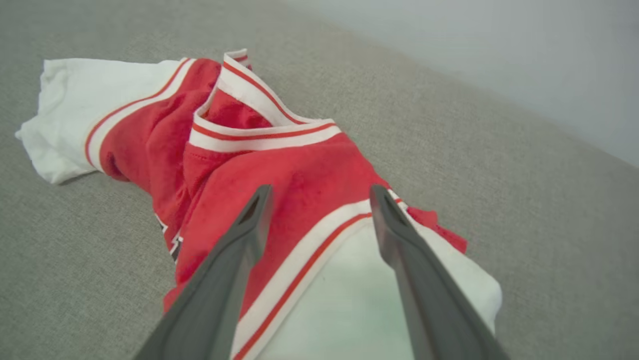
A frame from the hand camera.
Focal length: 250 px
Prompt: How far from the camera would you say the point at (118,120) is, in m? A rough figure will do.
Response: 0.15 m.

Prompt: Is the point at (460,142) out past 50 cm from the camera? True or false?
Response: False.

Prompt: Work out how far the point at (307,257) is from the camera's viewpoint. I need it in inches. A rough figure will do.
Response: 5 in.

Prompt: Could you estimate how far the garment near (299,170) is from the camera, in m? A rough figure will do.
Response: 0.14 m.

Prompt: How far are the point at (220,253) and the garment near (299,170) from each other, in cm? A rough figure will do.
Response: 8 cm.

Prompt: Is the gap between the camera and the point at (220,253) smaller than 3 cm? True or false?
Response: False.

